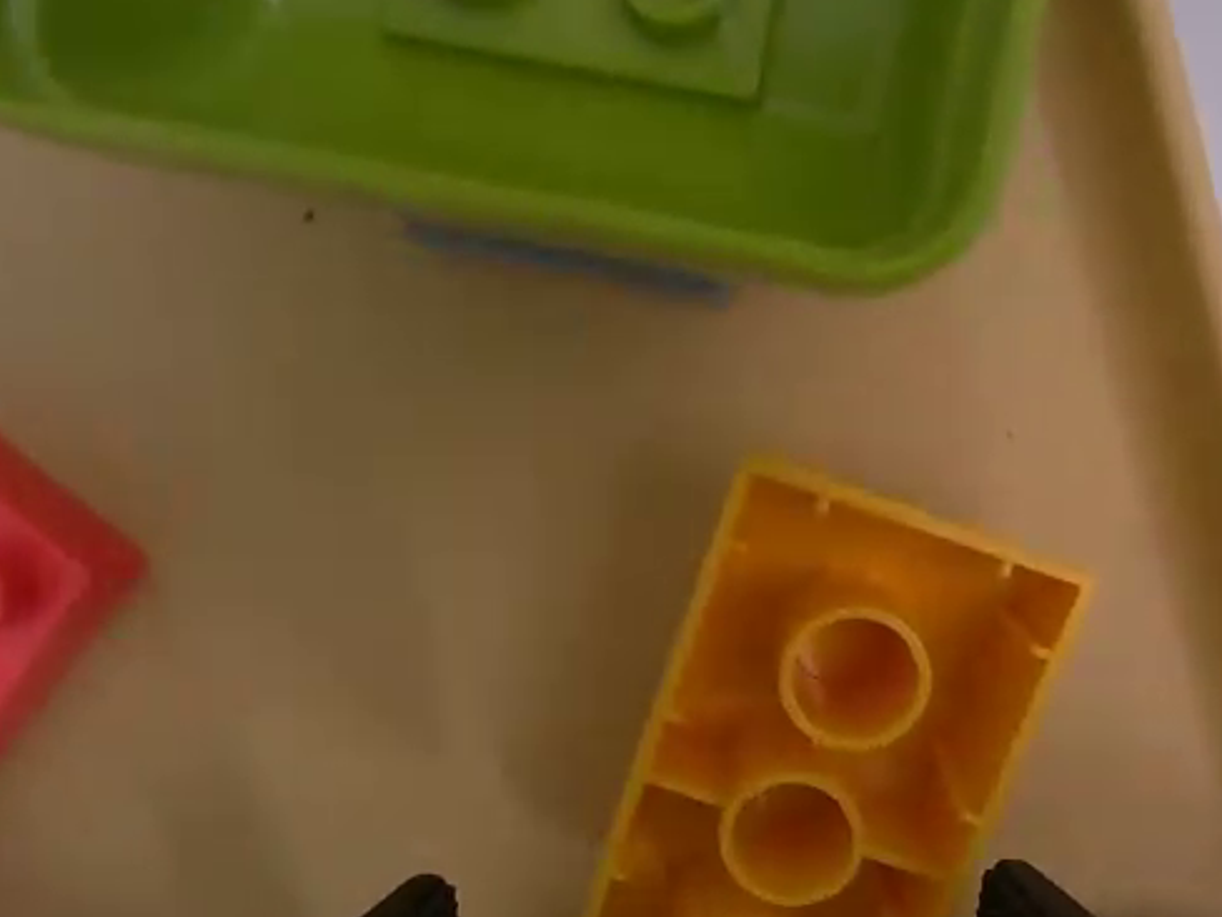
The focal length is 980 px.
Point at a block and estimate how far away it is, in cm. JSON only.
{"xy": [870, 652], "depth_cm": 9.4}
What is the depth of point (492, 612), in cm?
11.1
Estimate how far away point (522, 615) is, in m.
0.111
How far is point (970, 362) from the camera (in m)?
0.102
